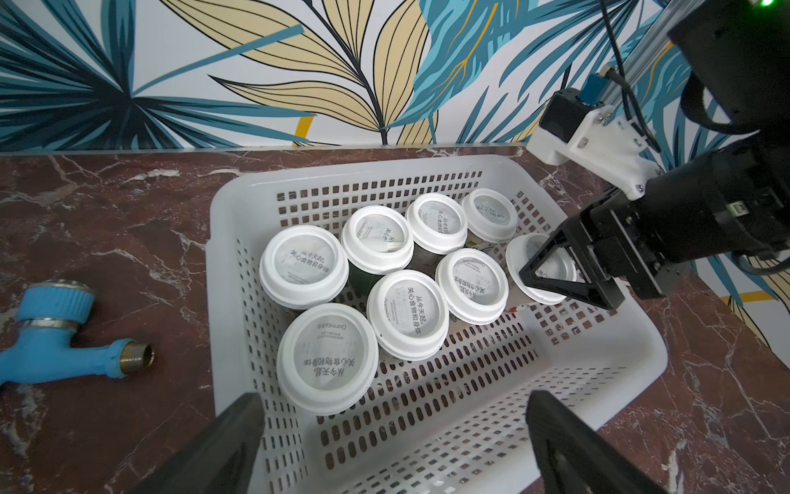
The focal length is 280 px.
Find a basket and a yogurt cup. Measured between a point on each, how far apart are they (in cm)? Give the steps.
Basket: pixel (434, 429), depth ~ 25.4 cm
Yogurt cup: pixel (327, 354), depth ~ 20.2 cm
Difference across the image ~ 12.0 cm
Depth difference = 25.4 - 20.2 = 5.2 cm
Straight-line distance = sqrt(difference across the image**2 + depth difference**2) = sqrt(12.0**2 + 5.2**2) = 13.1 cm
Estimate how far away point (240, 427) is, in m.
0.081
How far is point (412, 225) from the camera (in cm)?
28.9
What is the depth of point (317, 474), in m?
0.215
